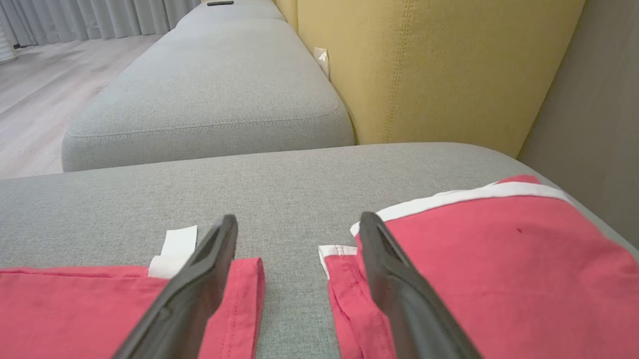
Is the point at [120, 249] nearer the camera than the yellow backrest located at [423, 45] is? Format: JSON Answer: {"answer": true}
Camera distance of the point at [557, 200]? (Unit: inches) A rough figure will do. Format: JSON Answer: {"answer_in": 9}
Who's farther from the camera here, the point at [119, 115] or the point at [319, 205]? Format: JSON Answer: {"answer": "point at [119, 115]"}
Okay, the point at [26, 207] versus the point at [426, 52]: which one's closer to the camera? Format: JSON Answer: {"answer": "point at [26, 207]"}
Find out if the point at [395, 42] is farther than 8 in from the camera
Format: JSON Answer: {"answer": true}
